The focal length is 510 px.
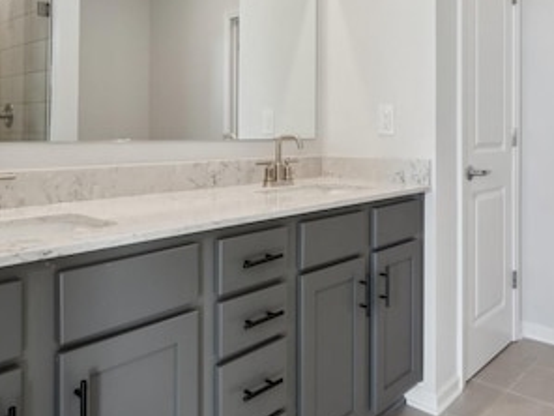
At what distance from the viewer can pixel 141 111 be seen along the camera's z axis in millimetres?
1788

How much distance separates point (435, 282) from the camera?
6.86ft

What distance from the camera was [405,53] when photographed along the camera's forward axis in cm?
205

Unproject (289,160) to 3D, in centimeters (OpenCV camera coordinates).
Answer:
(6, -23, 226)

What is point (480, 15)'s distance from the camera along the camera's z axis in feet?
7.33

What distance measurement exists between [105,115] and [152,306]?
0.79 meters

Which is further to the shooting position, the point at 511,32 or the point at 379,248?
the point at 511,32

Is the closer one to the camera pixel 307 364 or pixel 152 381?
pixel 152 381

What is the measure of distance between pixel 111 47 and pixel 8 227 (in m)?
0.70

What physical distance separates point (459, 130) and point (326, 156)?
2.07ft

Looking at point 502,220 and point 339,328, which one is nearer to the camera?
point 339,328

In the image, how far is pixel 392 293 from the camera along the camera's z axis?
1.92m

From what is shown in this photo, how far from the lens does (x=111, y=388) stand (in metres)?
1.15

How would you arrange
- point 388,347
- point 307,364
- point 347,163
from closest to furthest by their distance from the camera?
point 307,364 < point 388,347 < point 347,163

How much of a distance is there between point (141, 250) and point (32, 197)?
0.56 meters

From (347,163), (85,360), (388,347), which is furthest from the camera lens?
(347,163)

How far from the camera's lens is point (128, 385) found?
117 centimetres

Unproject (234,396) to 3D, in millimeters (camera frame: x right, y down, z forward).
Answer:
(-105, 475, 1406)

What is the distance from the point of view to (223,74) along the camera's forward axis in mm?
2016

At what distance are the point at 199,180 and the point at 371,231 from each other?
675 millimetres

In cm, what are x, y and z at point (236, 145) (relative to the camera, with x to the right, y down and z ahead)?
(-17, -28, 213)

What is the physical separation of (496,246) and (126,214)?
1890mm

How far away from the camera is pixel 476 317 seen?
2.42m
